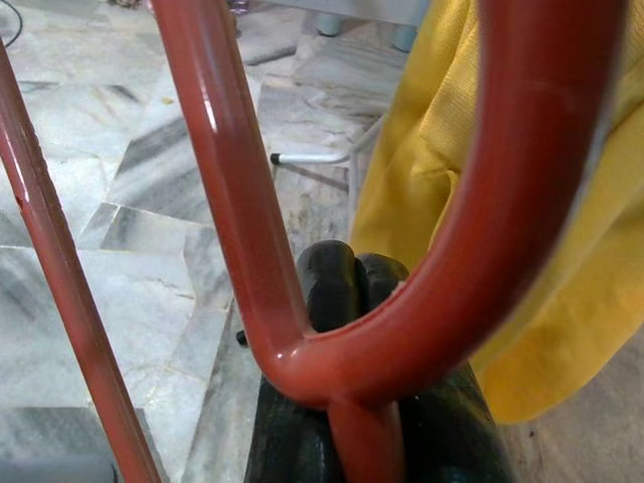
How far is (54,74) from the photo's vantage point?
113.7cm

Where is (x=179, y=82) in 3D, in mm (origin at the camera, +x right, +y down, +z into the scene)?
(-22, -24, 60)

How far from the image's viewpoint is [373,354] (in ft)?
0.198

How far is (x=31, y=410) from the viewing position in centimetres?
68.9

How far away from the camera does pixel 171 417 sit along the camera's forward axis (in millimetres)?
713

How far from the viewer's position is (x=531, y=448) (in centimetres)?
75.3

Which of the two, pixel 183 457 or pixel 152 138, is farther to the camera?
pixel 152 138

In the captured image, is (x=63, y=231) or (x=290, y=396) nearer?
(x=290, y=396)

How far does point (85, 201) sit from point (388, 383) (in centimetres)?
103.9

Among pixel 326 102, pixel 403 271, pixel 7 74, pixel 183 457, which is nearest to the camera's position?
pixel 403 271

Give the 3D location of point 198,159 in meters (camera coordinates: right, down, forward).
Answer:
(-0.019, -0.012, 0.061)

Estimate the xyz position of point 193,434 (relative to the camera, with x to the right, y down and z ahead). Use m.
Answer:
(-0.229, 0.331, 0.702)

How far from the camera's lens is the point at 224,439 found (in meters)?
0.705

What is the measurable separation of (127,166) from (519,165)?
1085mm

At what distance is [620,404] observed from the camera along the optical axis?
82.3 centimetres

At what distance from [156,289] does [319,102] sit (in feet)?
2.403

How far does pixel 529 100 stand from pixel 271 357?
49 mm

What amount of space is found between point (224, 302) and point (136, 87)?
0.723 m

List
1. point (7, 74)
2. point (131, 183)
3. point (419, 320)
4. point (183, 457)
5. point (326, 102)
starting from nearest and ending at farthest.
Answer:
point (419, 320) → point (7, 74) → point (183, 457) → point (131, 183) → point (326, 102)

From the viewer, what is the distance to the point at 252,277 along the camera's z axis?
0.061m

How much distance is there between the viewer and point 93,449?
0.667m

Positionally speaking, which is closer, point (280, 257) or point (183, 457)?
point (280, 257)

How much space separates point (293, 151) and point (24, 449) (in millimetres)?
831
